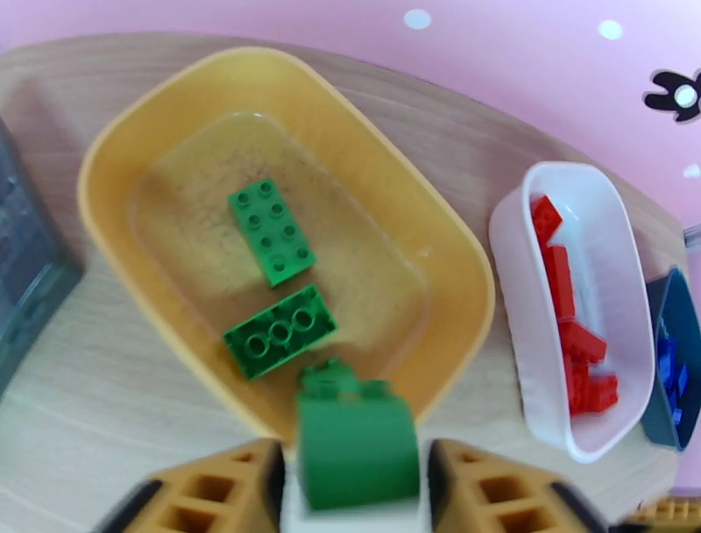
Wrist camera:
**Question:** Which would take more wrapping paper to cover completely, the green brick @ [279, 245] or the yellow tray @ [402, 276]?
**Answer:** The yellow tray

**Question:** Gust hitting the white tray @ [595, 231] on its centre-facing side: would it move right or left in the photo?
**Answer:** Right

